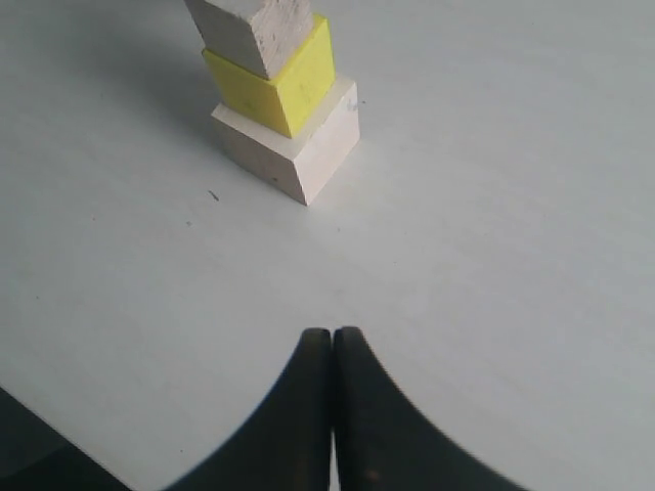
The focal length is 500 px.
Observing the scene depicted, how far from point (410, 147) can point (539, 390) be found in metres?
0.215

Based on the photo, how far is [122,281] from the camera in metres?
0.420

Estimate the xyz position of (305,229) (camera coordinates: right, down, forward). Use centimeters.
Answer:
(-1.7, 0.3, 42.0)

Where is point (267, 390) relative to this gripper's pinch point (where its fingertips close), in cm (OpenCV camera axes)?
(-4.5, 8.8, 25.4)

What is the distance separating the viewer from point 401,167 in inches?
17.06

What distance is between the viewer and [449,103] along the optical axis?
453mm

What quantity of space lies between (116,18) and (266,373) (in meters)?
0.404

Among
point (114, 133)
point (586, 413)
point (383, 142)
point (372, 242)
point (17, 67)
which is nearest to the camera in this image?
point (586, 413)

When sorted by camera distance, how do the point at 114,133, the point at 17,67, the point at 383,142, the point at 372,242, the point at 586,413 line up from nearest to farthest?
the point at 586,413
the point at 372,242
the point at 383,142
the point at 114,133
the point at 17,67

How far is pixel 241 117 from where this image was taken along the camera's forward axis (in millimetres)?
373

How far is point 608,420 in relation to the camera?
344 mm

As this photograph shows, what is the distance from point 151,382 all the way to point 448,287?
23.8 centimetres

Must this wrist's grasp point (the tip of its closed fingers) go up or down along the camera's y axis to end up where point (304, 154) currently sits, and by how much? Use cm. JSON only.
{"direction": "up", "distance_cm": 8.5}

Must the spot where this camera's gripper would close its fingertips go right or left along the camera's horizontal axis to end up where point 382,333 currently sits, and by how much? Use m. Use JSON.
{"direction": "right", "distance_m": 0.041}

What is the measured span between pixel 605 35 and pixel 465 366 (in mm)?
331

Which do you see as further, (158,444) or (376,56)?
(376,56)

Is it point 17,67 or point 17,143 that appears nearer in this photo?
point 17,143

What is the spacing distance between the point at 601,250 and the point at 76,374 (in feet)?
1.362

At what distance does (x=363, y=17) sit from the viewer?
502 mm

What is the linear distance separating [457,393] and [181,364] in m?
0.207

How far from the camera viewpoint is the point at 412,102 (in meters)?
0.458

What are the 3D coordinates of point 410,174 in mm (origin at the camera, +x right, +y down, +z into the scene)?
(72, -44, 430)

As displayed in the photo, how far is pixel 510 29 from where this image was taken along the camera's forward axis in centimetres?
47.8

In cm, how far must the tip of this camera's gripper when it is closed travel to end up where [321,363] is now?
2.4

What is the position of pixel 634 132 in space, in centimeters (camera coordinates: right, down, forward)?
(25.6, -7.8, 42.4)

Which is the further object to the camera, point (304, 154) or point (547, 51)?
point (547, 51)

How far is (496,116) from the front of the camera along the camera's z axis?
0.444 metres
